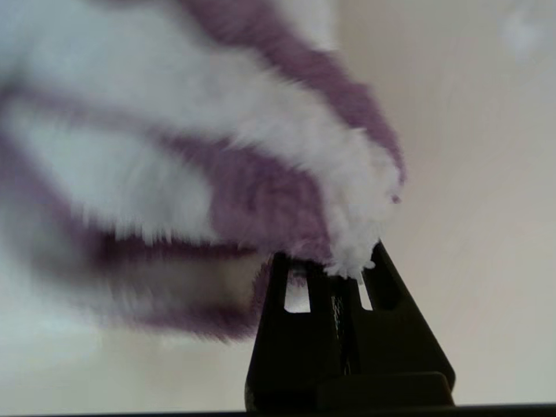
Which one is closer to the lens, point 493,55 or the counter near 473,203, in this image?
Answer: point 493,55
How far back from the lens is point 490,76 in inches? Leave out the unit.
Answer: 5.3
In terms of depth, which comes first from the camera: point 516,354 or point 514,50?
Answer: point 514,50
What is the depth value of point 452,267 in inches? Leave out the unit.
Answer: 6.4
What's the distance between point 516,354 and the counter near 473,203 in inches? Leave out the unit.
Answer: 3.9
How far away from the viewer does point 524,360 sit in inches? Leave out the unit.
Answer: 7.7
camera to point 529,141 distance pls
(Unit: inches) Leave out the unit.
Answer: 5.9
